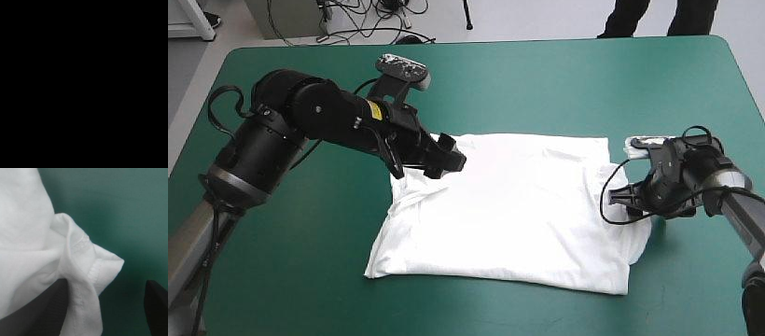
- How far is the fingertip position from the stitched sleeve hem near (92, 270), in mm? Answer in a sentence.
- The stitched sleeve hem near (92, 270) sits 19 mm from the gripper's fingertips.
